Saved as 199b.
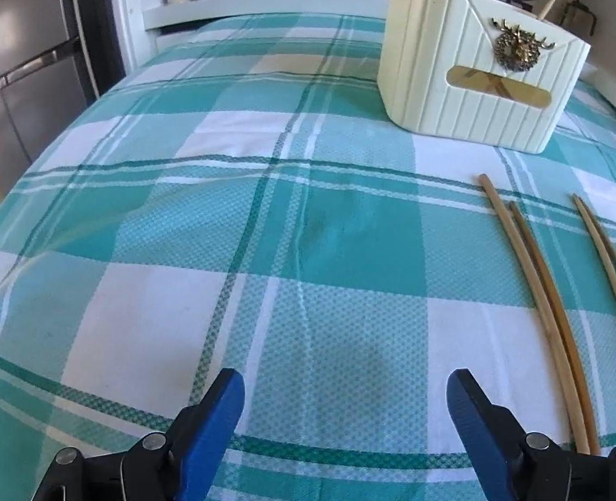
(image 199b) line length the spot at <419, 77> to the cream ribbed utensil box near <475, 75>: 44 mm
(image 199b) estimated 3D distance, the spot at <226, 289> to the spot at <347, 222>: 75 mm
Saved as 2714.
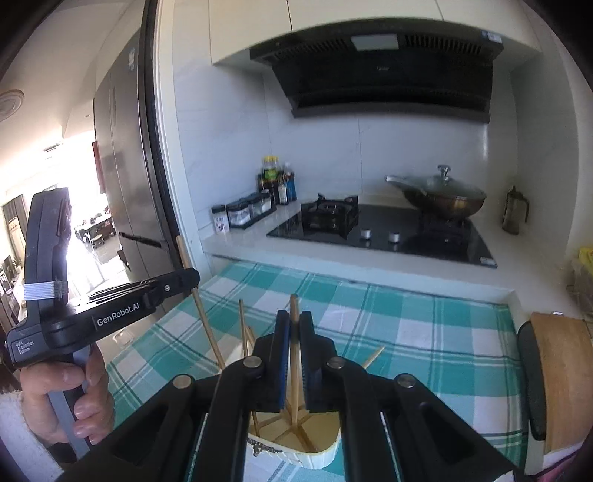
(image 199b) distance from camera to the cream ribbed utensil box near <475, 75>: 204 mm
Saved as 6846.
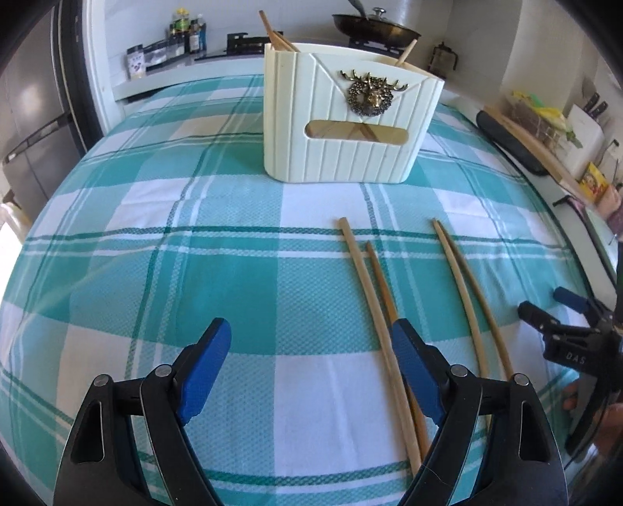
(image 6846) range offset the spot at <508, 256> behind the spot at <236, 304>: 52 mm
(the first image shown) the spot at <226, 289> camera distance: 158 mm
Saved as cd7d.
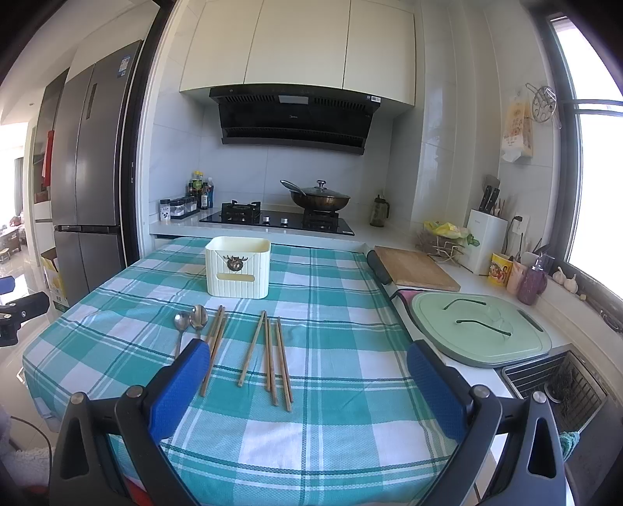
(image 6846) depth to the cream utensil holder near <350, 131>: 184 mm
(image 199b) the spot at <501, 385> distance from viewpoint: 123 mm
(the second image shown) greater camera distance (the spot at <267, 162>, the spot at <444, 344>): the spot at <267, 162>
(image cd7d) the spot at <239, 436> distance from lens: 249 mm
